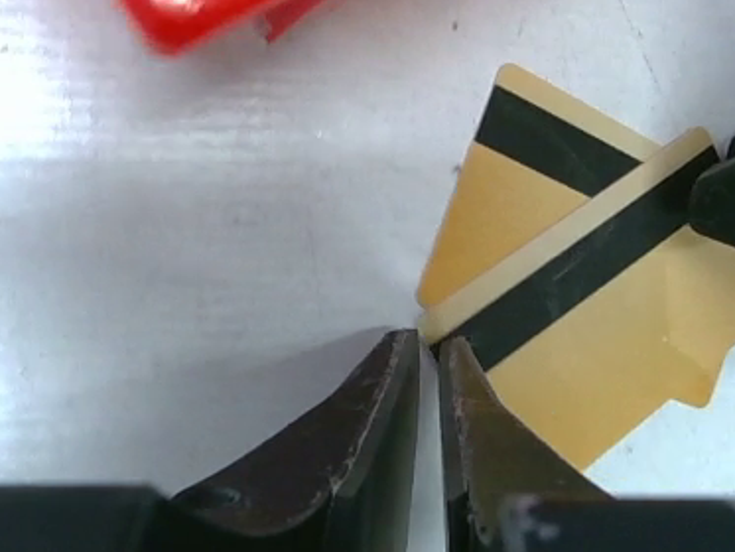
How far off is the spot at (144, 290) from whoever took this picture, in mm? 141
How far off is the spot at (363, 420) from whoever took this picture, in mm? 101
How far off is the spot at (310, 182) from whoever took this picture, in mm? 148
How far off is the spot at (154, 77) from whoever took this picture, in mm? 137
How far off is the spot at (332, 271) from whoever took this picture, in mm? 152
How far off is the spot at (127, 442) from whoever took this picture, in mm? 143
